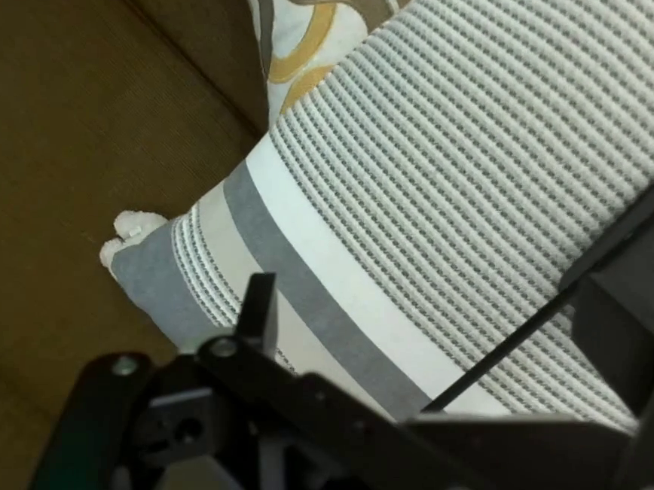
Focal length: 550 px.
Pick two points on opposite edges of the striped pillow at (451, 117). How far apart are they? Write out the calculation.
Actual size: about 17.7 cm
Endpoints: (381, 26), (566, 267)
Size in pixels = sqrt((566 - 381)^2 + (267 - 26)^2) = 304 px
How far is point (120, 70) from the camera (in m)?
0.693
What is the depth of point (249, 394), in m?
0.097
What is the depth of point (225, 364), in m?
0.109
